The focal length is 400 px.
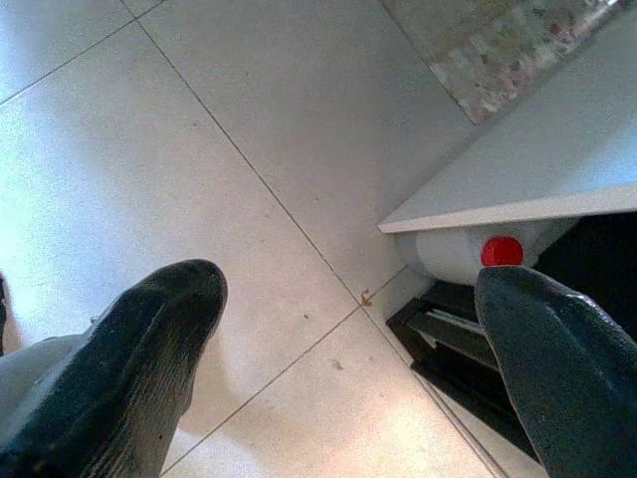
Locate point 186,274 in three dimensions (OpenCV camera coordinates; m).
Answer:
(-0.028, 0.008, 0.084)

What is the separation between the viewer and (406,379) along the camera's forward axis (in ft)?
2.151

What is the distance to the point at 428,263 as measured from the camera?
567mm

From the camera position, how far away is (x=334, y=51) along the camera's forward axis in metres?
0.608

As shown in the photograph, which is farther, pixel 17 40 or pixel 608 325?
pixel 17 40

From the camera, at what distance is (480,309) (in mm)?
99

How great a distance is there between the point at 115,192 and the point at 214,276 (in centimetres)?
54.5

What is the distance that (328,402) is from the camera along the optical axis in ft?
2.079

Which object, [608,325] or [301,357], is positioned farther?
[301,357]

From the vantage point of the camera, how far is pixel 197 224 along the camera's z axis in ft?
1.921

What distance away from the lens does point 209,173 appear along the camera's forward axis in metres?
0.587

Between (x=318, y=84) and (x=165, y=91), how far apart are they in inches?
8.69

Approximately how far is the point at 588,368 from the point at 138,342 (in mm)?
72

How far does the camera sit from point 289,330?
24.33 inches

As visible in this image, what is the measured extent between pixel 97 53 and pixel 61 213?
228 millimetres

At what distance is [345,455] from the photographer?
64.1 centimetres

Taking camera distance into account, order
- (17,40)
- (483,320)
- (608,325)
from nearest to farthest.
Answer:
(608,325)
(483,320)
(17,40)

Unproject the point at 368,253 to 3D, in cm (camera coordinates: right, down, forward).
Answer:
(7.9, 2.7, 63.4)

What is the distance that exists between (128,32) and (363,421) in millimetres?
679

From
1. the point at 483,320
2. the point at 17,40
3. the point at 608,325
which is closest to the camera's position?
the point at 608,325

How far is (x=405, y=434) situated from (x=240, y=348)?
12.16 inches

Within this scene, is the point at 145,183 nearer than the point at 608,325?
No

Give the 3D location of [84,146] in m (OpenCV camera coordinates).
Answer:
(-0.327, -0.125, 0.560)
